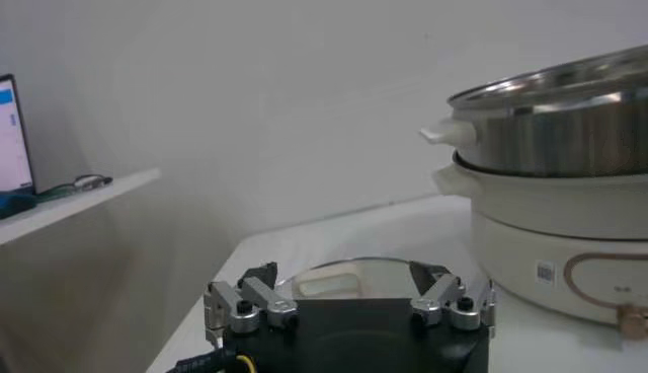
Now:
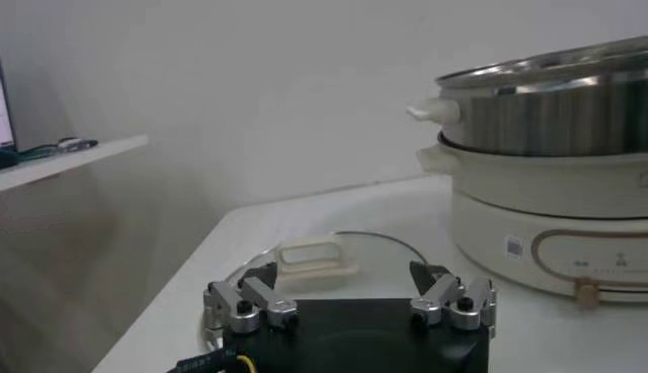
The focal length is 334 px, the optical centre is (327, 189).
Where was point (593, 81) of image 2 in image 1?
[616, 98]
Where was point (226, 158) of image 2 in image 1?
[238, 186]
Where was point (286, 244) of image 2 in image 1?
[302, 277]
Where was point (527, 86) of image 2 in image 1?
[544, 105]
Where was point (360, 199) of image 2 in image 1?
[376, 221]
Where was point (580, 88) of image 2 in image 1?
[602, 106]
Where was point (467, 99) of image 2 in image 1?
[482, 120]
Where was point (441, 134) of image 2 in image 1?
[457, 154]
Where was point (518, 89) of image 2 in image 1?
[536, 109]
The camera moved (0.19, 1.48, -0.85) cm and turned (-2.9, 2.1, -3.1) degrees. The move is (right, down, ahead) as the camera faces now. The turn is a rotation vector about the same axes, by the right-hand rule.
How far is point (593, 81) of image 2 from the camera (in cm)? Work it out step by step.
Same point in image 1: (616, 98)
Lens distortion: small
Corrected for the turn = (616, 98) rotated by (2.9, -2.1, 3.1) degrees = (604, 98)
Parallax in y = 98 - 81 = 17 px
Pixels from centre = 98 - 189 = -91 px
Depth = (focal length · move down - pixels from centre · move ahead) / parallax = (334 · 1.48 - (-91) · (-0.85)) / 17 = (494.32 - 77.35) / 17 = 416.97 / 17 = 24.5 cm
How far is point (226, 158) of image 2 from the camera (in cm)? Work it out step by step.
Same point in image 1: (238, 186)
Lens distortion: small
Corrected for the turn = (238, 186) rotated by (2.9, -2.1, 3.1) degrees = (225, 164)
Parallax in y = 164 - 158 = 6 px, too small to triangulate
Estimated depth ≈ 76.5 cm
